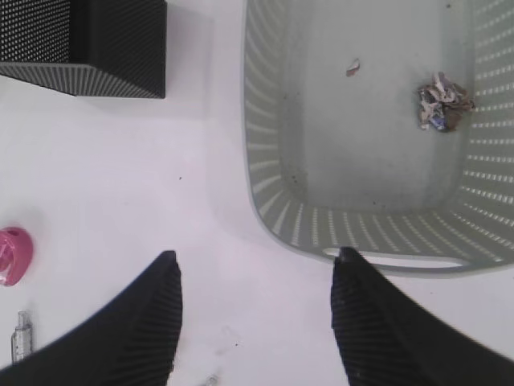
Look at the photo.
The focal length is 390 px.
- How far is the crumpled paper at column 440, row 104 from my fingertips, in mm?
- 190 millimeters
- Say whether the basket at column 265, row 201 is less than 200 millimeters from the pincer tips. Write 1 for yes and 0 for no.
- 1
- Sideways move to line up with the tiny paper scrap at column 353, row 67, please. I need it in mm.
- right 73 millimeters
- Distance from the jaw tips to the tiny paper scrap at column 353, row 67 along the approach axis, in mm?
- 183 millimeters
